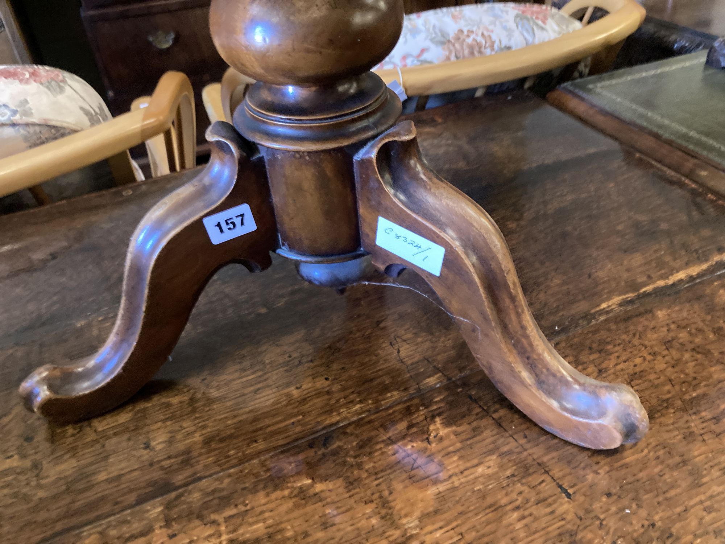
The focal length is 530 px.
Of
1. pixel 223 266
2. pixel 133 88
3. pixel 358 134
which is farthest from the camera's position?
pixel 133 88

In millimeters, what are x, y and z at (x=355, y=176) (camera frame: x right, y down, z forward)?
(-5, -75, 413)

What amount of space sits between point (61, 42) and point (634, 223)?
6.82ft

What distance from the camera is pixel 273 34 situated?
1.10 feet

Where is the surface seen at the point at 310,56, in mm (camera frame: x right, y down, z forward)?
(-34, -139, 343)

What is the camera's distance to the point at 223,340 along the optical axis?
529 millimetres

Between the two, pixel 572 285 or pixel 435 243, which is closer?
pixel 435 243

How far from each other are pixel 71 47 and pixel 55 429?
77.0 inches

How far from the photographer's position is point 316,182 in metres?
0.41

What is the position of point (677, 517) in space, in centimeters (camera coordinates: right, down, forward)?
(22, 17, 37)

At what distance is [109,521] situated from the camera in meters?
0.39

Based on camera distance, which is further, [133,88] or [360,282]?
[133,88]

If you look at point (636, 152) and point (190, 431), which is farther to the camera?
point (636, 152)

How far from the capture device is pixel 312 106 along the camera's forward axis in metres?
0.38

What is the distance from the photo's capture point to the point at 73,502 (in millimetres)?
404

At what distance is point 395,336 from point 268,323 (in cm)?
13

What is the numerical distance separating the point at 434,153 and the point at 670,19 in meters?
0.90

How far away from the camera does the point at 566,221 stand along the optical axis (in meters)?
0.65

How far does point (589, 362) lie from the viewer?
0.48 m

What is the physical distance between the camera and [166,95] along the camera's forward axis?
2.60 ft

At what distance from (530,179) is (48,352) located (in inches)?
24.1

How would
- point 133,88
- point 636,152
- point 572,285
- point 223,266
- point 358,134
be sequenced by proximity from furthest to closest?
point 133,88
point 636,152
point 572,285
point 223,266
point 358,134

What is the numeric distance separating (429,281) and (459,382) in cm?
10
